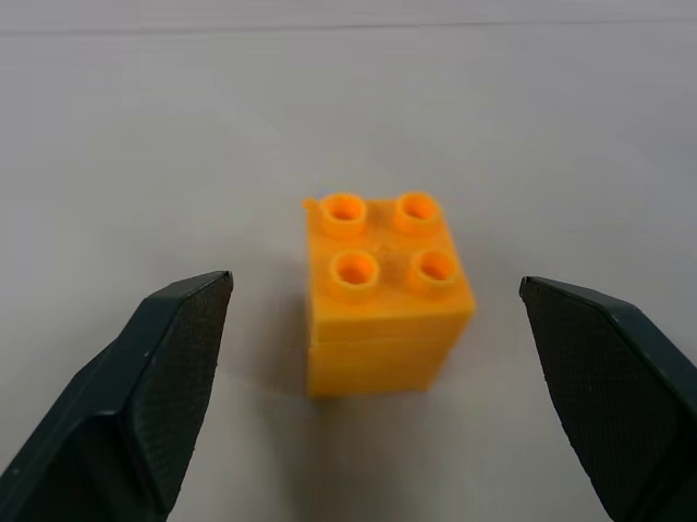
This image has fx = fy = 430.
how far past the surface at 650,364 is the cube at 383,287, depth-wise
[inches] The cube at 383,287 is 1.2 inches farther back.
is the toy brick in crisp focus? No, it looks a bit soft and blurry.
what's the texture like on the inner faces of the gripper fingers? They have a fine, grid-like texture.
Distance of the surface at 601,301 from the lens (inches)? 3.0 inches or so.
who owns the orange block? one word Unknown
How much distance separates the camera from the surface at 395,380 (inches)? I'd estimate 4.2 inches.
